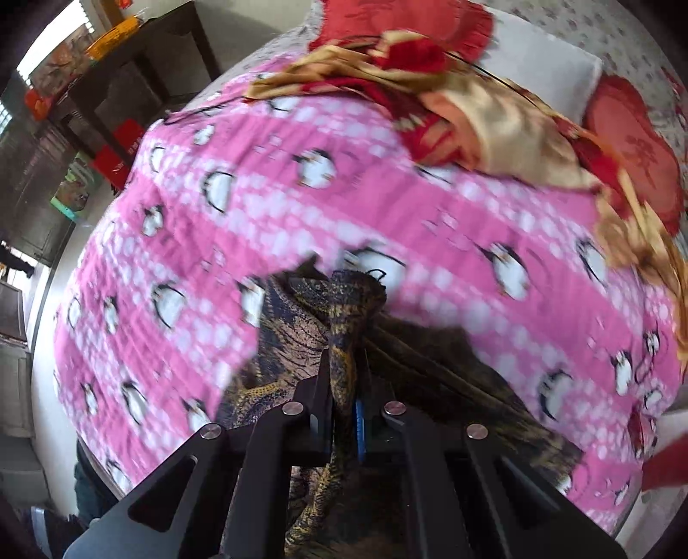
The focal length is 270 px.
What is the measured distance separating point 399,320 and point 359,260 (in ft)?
0.180

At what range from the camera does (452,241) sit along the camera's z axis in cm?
18.9

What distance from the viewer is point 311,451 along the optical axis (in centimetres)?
6.6

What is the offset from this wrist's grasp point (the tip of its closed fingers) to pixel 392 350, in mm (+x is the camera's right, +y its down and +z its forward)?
(31, 5, 41)

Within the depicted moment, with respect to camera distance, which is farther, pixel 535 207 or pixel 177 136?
pixel 177 136

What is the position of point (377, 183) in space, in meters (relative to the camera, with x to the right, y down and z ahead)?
(0.028, -0.089, 0.212)

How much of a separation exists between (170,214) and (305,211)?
18.9 cm

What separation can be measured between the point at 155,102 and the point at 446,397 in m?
2.612

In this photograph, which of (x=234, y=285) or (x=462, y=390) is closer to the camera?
(x=462, y=390)

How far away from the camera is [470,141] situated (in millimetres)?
187

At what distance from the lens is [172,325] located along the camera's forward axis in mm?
237

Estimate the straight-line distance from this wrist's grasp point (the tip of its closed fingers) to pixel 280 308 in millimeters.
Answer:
46

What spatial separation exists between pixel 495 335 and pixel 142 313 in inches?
13.80

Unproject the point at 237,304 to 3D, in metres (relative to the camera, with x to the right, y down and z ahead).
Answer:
(-0.101, 0.015, 0.234)

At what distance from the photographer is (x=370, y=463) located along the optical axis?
0.216ft

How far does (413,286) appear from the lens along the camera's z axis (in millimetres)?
188

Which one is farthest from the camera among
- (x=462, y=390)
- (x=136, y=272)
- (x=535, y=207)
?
(x=136, y=272)

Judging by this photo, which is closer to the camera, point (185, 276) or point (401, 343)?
point (401, 343)

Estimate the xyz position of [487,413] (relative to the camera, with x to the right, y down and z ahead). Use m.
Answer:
(0.101, 0.089, 0.153)

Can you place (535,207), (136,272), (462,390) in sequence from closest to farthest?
(462,390)
(535,207)
(136,272)

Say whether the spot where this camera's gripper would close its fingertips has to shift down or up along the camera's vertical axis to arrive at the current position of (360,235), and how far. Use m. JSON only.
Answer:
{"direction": "up", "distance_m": 0.077}

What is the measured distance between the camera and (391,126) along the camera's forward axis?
229 millimetres

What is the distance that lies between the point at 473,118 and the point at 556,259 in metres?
0.143

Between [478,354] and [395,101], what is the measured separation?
0.793 feet

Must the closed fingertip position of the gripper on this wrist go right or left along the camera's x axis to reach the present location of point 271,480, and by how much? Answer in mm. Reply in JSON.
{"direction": "left", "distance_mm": 19}

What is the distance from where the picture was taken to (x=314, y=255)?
0.212 metres

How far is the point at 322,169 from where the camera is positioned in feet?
0.720
